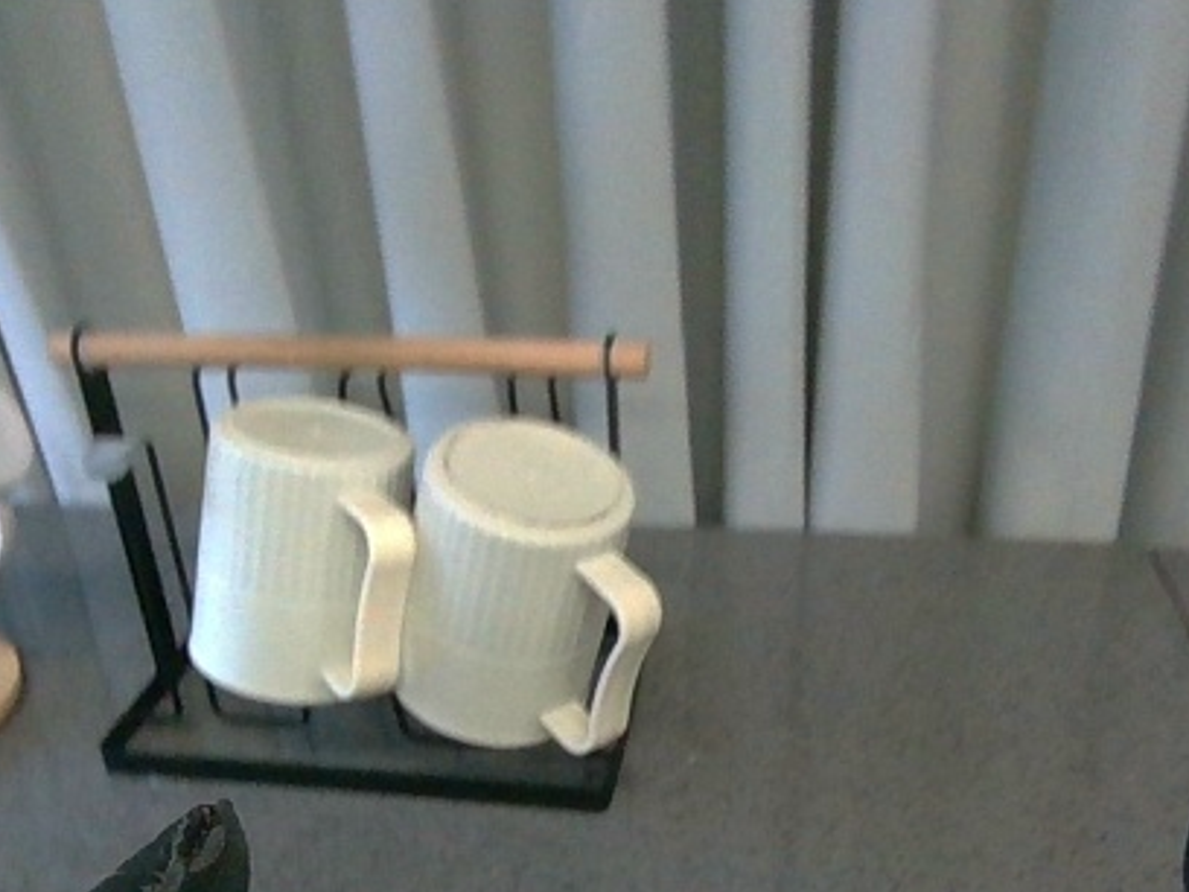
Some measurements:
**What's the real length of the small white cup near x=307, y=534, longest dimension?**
12.2 centimeters.

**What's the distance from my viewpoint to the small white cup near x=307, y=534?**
41.6 centimeters.

